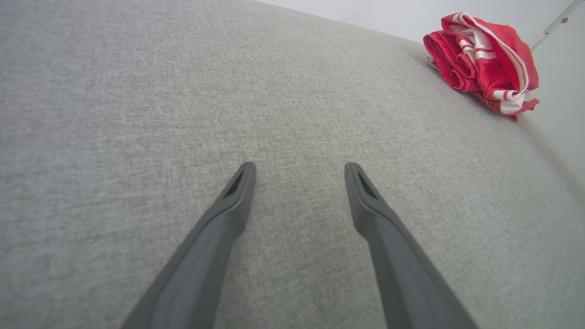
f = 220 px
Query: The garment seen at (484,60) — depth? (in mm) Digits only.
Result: 246
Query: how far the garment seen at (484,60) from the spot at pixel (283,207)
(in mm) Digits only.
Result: 302
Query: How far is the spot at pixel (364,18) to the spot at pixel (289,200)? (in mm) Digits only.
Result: 584
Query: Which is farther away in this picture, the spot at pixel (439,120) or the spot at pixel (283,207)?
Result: spot at pixel (439,120)
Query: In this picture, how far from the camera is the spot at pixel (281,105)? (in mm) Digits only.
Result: 135
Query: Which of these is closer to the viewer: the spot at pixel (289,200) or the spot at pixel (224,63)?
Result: spot at pixel (289,200)
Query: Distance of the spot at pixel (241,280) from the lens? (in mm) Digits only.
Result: 76
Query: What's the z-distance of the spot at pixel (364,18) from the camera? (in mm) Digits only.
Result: 526
